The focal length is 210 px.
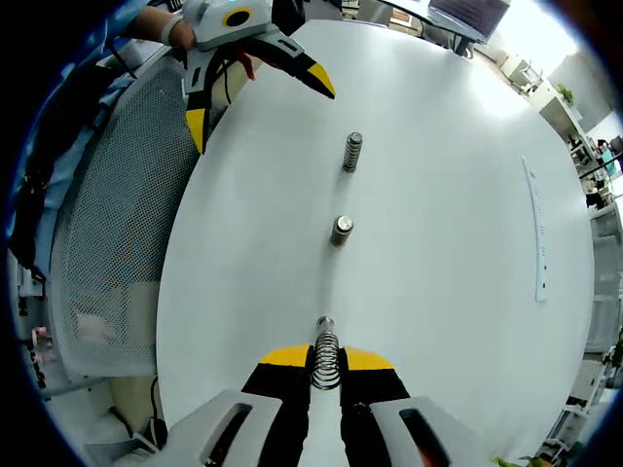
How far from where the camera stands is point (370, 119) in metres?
0.245

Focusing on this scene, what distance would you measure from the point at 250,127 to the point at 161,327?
0.976 feet

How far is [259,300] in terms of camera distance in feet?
0.669

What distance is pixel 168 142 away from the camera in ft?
0.699

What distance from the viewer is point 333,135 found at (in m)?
0.238

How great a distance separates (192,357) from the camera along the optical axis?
0.190m

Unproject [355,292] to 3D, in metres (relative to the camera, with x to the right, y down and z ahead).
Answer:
(0.036, 0.047, 0.206)

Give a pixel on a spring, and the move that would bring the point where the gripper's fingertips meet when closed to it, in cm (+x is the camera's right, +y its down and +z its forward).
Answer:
(326, 359), offset (-0.1, 0.0, -2.5)

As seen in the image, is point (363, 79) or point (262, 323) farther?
point (363, 79)

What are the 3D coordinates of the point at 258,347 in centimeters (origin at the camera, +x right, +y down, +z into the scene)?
(-6.7, 10.8, 19.5)

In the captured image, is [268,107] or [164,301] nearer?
[164,301]

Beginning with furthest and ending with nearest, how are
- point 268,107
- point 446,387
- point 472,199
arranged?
point 268,107 > point 472,199 > point 446,387

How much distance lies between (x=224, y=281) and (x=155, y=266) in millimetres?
131

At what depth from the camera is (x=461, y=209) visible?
22.2 cm

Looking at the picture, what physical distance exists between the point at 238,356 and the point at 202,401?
10.3 cm

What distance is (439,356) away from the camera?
191 millimetres

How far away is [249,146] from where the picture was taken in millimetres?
236

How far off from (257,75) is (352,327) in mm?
430
